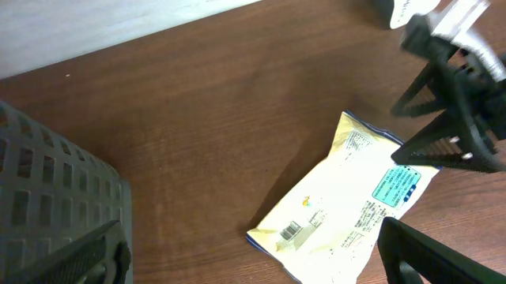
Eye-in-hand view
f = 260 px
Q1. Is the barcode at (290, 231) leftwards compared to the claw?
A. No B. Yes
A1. A.

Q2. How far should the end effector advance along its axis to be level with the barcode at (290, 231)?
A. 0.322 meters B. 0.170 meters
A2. B.

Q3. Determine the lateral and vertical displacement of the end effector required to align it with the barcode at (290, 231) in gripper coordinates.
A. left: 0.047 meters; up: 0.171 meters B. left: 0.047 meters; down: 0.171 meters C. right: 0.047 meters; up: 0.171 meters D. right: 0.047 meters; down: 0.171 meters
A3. D.

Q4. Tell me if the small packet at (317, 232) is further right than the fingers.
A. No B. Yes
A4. B.

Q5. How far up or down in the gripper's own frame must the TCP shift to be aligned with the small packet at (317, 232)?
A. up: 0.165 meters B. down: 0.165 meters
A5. B.

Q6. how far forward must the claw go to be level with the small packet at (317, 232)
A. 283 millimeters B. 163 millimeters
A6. B.

